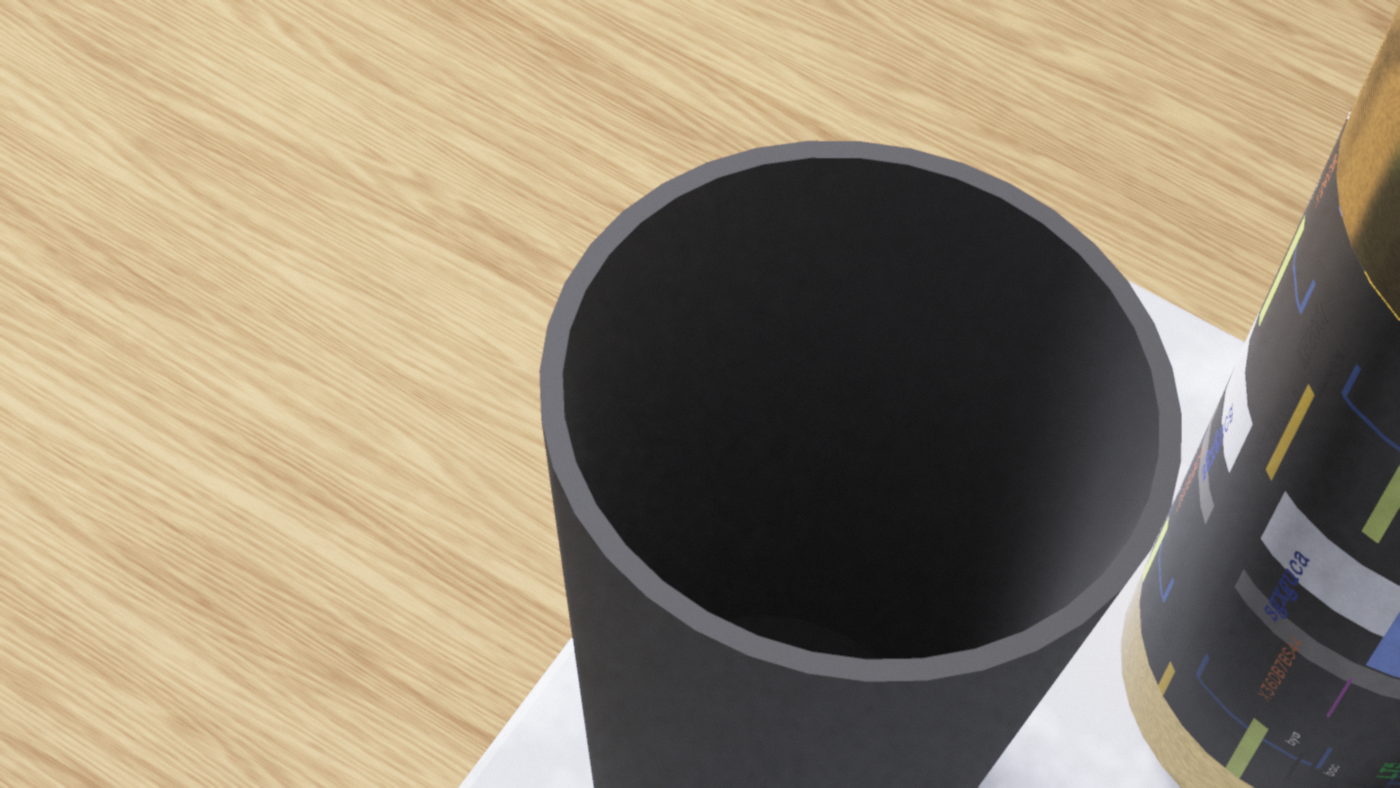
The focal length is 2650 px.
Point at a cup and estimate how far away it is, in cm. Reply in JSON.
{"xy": [843, 468], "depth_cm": 41.4}
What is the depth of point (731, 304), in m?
0.38
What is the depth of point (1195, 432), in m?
0.48
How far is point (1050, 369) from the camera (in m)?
0.37
